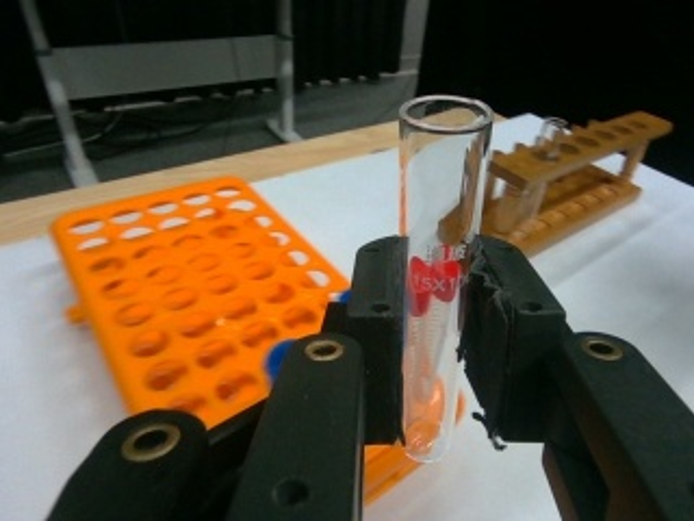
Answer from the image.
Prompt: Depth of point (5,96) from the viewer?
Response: About 71.1 inches

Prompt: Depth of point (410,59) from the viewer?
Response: About 107.5 inches

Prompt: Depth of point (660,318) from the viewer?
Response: About 13.1 inches

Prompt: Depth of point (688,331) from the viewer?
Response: About 12.7 inches

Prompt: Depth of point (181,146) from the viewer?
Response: About 72.9 inches

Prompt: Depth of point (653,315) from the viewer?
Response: About 13.1 inches

